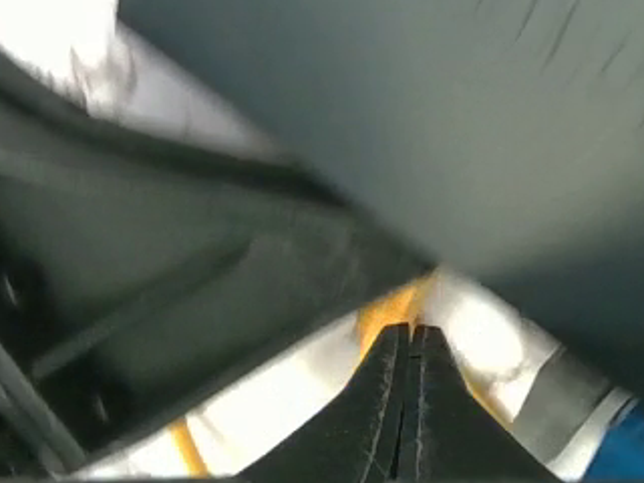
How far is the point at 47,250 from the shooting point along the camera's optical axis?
0.558ft

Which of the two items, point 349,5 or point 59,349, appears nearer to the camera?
point 349,5

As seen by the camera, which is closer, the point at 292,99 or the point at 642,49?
the point at 642,49

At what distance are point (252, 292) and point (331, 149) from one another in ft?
0.112

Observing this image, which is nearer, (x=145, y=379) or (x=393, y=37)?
(x=393, y=37)

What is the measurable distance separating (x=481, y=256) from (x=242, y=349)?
0.189 feet

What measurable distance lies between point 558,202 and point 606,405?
5.6 centimetres

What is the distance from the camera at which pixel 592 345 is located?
13.0cm

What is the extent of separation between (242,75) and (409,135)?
0.043 meters

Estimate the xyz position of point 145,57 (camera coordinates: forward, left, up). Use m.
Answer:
(0.229, 0.048, 0.051)

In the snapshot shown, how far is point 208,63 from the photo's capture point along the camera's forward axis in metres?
0.173

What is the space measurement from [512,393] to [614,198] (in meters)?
0.073

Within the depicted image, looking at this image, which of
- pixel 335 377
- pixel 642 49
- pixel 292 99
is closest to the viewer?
pixel 642 49

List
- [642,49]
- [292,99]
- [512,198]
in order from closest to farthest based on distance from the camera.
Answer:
[642,49] < [512,198] < [292,99]

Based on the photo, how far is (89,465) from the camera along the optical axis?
168mm

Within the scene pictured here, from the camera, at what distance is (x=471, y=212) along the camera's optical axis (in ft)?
0.455

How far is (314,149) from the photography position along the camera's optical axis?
0.160 meters

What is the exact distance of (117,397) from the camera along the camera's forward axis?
0.176 m

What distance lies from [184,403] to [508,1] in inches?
4.01

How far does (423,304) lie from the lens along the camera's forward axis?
0.616ft

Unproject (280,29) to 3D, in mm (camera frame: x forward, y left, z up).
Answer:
(155, 8, 41)

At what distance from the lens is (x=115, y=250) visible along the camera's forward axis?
16.8 cm

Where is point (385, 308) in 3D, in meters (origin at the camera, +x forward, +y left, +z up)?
(0.184, -0.015, -0.016)
